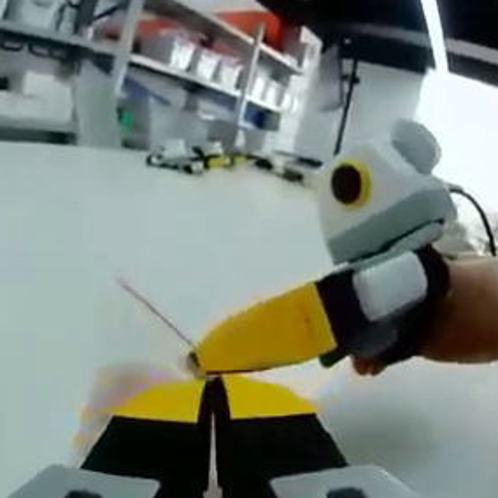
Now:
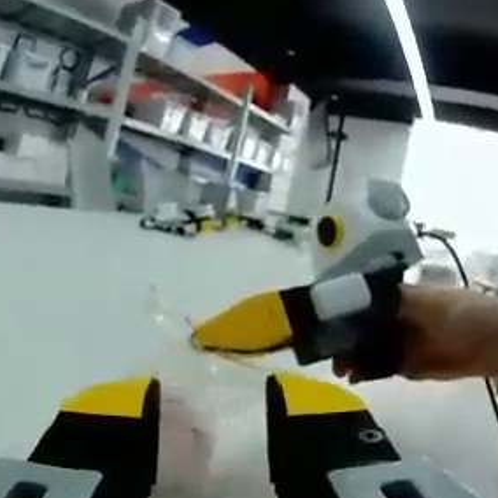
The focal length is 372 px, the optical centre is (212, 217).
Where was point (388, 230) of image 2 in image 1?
[428, 190]
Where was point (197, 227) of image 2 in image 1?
[204, 164]
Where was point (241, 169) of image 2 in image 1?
[249, 107]
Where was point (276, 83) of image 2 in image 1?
[288, 23]
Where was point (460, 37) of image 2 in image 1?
out of view
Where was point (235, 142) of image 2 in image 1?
[245, 81]
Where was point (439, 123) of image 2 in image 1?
[452, 76]
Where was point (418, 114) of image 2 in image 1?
[432, 65]
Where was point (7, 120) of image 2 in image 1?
[11, 58]
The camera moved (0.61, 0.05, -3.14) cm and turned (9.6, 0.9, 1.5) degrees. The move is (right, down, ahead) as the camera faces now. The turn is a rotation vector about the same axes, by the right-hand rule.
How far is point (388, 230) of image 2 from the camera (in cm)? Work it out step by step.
Same point in image 1: (428, 190)
Lens distortion: too large to triangulate
Depth: about 23.6 cm
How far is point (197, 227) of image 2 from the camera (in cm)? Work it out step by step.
Same point in image 1: (204, 164)
Lens distortion: small
With the camera's turn undone = (204, 164) rotated by (-9.6, -0.9, -1.5) degrees = (198, 227)
Shift in x = 198 - 197 = 1 px, too small to triangulate
Depth: about 114.2 cm
